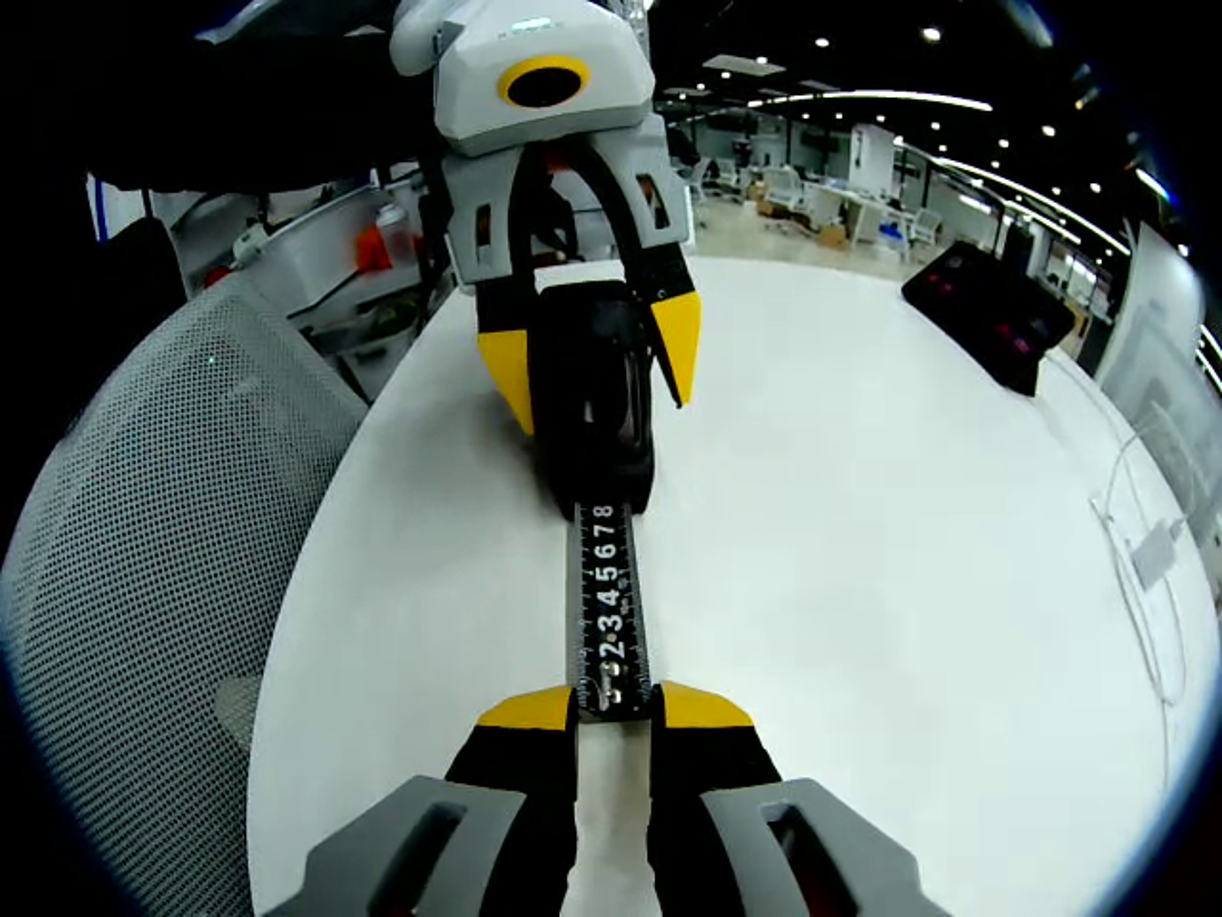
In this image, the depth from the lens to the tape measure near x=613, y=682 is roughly 12 cm.
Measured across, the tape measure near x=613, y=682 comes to 2 cm.
